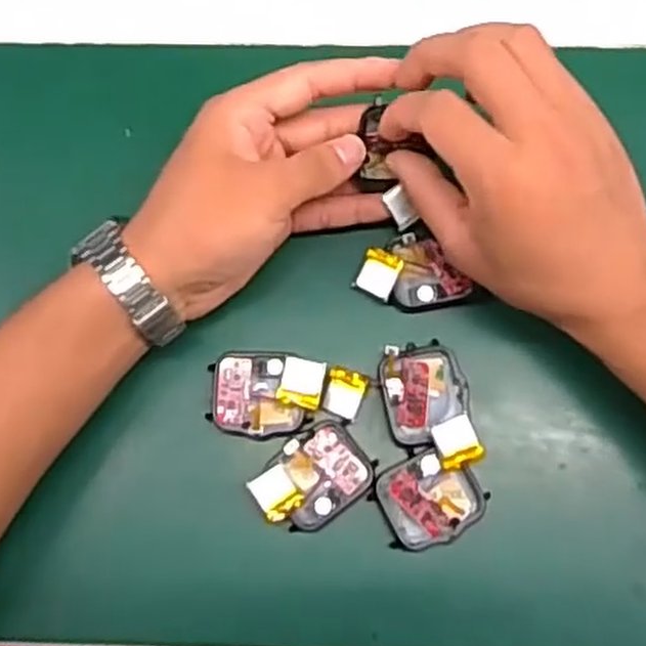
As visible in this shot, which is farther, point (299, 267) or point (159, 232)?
point (299, 267)

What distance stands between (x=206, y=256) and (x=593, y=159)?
15.8 cm

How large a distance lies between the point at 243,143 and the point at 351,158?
5.1cm

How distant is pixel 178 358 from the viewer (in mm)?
377

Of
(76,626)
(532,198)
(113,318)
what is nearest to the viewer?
(532,198)

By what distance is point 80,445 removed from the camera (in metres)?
0.367

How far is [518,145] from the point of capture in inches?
11.78

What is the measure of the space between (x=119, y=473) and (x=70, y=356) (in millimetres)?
70

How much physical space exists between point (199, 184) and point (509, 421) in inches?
7.09

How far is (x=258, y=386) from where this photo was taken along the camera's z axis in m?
0.382

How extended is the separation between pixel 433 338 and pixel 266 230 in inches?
4.04

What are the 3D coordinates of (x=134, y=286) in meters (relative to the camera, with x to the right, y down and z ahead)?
(-0.077, -0.015, 0.331)

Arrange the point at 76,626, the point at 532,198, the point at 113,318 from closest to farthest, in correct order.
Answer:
the point at 532,198
the point at 113,318
the point at 76,626

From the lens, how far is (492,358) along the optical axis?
0.390m

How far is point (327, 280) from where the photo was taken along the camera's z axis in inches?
15.41

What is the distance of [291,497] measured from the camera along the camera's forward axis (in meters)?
0.365

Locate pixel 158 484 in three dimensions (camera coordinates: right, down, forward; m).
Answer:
(-0.076, 0.074, 0.379)

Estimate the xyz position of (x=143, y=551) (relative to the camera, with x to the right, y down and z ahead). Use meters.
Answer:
(-0.082, 0.104, 0.379)

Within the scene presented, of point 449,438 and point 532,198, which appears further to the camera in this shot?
point 449,438

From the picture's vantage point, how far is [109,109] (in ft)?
1.390

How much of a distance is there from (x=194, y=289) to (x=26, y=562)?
14.3 centimetres

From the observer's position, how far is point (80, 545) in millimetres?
370

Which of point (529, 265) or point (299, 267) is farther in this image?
point (299, 267)
